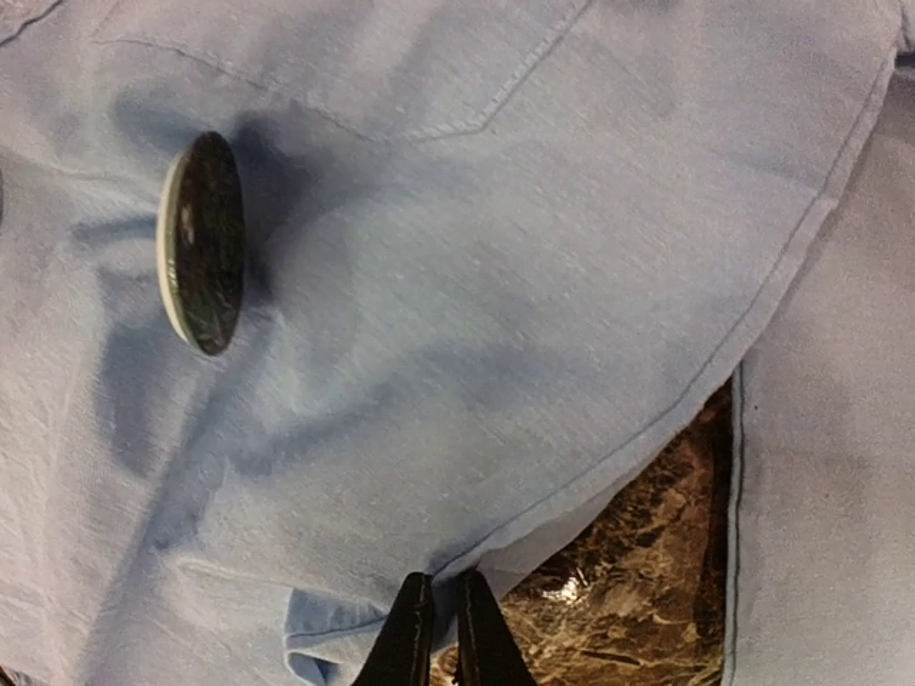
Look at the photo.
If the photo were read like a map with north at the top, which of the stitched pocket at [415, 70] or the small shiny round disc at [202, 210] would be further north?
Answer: the stitched pocket
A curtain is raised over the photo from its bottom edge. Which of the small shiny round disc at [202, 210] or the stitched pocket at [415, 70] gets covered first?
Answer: the small shiny round disc
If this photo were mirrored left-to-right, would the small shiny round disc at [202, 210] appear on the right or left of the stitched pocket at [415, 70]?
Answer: right
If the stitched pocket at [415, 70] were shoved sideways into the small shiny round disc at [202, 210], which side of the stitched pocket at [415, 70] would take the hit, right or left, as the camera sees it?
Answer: left
